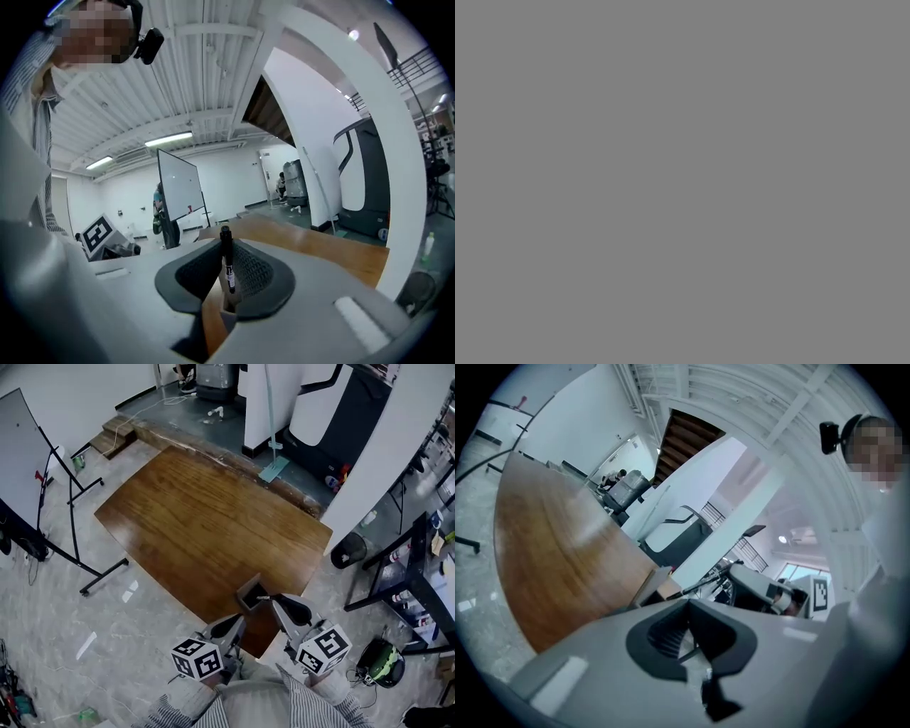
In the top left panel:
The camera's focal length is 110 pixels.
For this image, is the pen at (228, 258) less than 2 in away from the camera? no
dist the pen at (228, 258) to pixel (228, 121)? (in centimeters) 309.9
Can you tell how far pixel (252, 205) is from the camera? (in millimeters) 3684
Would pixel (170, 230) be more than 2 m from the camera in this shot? no
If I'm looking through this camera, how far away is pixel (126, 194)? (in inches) 121.7
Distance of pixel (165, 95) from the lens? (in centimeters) 142.7
